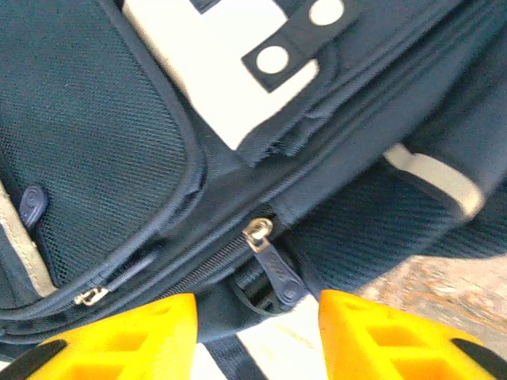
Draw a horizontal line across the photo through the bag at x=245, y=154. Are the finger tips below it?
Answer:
yes
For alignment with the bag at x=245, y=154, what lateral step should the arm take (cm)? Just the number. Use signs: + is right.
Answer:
-0.5
